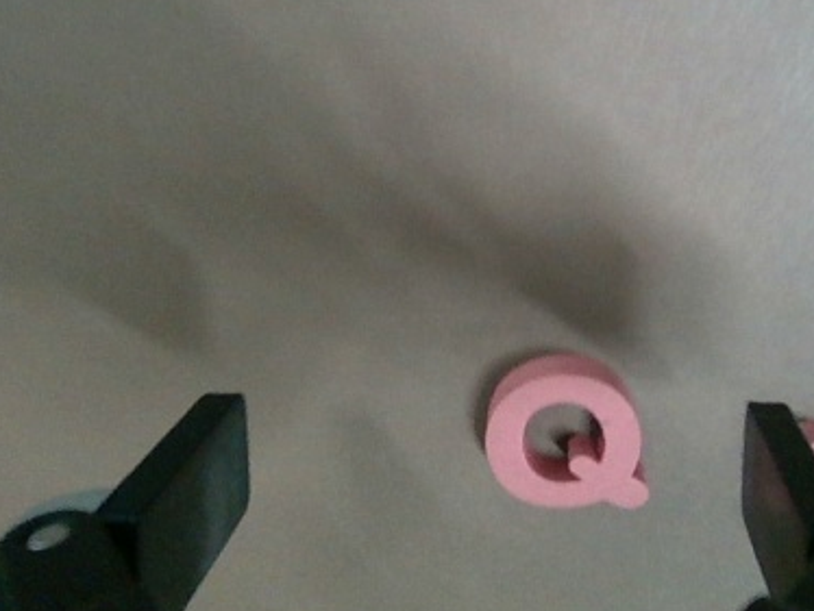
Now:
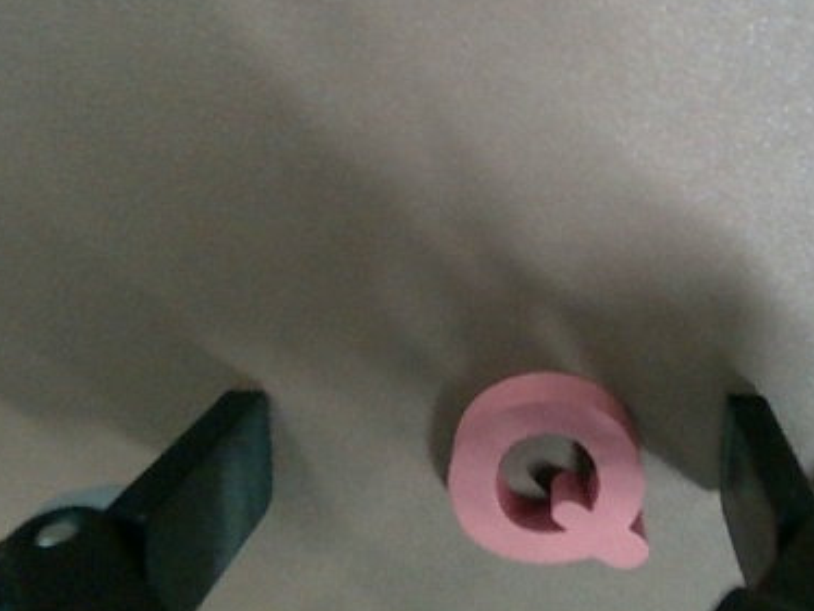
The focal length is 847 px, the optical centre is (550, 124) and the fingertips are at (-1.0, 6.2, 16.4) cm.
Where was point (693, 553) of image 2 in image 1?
[685, 494]
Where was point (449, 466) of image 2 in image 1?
[484, 434]
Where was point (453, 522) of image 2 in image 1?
[490, 477]
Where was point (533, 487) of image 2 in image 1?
[553, 447]
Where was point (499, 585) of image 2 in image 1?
[531, 527]
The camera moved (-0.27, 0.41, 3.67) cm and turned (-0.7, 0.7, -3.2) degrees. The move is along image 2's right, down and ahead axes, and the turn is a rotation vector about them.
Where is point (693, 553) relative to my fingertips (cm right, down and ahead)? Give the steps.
In image 1: (685, 494)
Lens distortion: small
Corrected for the turn = (685, 494) rotated by (0.7, -0.7, 3.2) degrees = (653, 488)
Disparity in y = 488 - 553 = -65 px
Pixels from centre = 488 - 124 = 364 px
Depth = (focal length · move down - pixels from centre · move ahead) / disparity = (847 · 0.41 - 364 · 3.67) / (-65) = (347.27 - 1335.88) / (-65) = -988.61 / (-65) = 15.2 cm
Right of the camera = (x - centre x) · depth / focal length = (693 - 550) · 15.2 / 847 = 2.6 cm
Down from the camera = (y - centre y) · depth / focal length = (553 - 124) · 15.2 / 847 = 7.7 cm
From the fingertips = (right, down, depth) - fingertips = (2.6, 7.7, 15.2) - (-1.0, 6.2, 16.4) = (3.6, 1.5, -1.2) cm
Between the fingers? maybe
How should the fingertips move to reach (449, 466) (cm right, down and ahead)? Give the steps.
In image 1: (484, 434)
Lens distortion: small
Corrected for the turn = (484, 434) rotated by (0.7, -0.7, 3.2) degrees = (457, 418)
Disparity in y = 418 - 466 = -48 px
Pixels from centre = 418 - 124 = 294 px
Depth = (focal length · move down - pixels from centre · move ahead) / disparity = (847 · 0.41 - 294 · 3.67) / (-48) = (347.27 - 1078.98) / (-48) = -731.71 / (-48) = 15.2 cm
Right of the camera = (x - centre x) · depth / focal length = (449 - 550) · 15.2 / 847 = -1.8 cm
Down from the camera = (y - centre y) · depth / focal length = (466 - 124) · 15.2 / 847 = 6.1 cm
From the fingertips = (right, down, depth) - fingertips = (-1.8, 6.1, 15.2) - (-1.0, 6.2, 16.4) = (-0.8, -0.1, -1.2) cm
Between the fingers? yes
